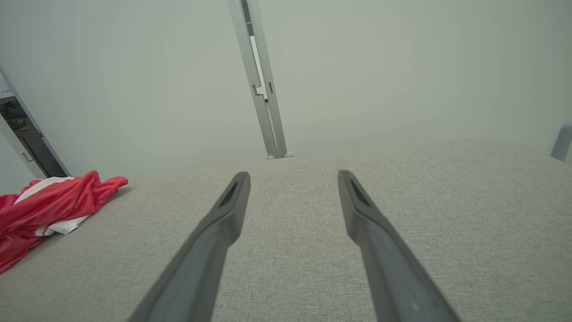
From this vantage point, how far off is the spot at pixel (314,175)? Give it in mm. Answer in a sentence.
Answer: The spot at pixel (314,175) is at a depth of 395 mm.
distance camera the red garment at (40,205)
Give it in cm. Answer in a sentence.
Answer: In camera coordinates, the red garment at (40,205) has a depth of 36.0 cm.
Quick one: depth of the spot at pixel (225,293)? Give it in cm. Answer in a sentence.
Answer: The spot at pixel (225,293) sits 23.0 cm from the camera.
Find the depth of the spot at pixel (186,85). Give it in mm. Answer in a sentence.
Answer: The camera sees the spot at pixel (186,85) at a depth of 746 mm.
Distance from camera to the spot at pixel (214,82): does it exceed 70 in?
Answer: no
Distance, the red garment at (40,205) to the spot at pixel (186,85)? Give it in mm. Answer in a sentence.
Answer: A string stretched from the red garment at (40,205) to the spot at pixel (186,85) would measure 517 mm.
